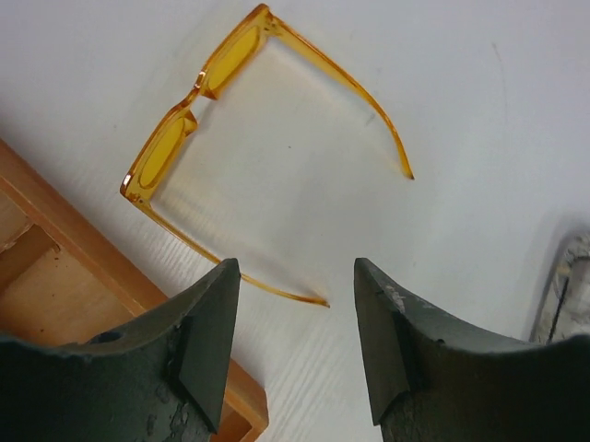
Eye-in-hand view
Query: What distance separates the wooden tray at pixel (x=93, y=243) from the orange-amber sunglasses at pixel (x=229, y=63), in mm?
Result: about 140 millimetres
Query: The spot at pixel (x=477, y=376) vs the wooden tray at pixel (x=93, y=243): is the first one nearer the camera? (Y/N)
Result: Y
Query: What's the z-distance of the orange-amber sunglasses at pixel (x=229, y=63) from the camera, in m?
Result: about 0.232 metres
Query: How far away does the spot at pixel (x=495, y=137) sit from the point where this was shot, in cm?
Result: about 27.9 centimetres
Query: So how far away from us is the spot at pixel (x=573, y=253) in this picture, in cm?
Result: about 25.9 centimetres
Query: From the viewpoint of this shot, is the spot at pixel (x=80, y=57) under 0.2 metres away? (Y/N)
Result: N
